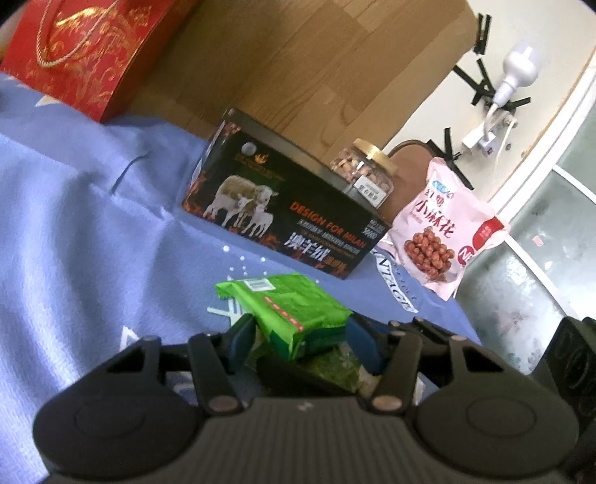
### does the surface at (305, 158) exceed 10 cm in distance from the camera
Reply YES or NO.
YES

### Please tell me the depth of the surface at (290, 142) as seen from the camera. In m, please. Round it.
Around 0.33 m

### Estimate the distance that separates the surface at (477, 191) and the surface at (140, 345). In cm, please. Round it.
Around 77 cm

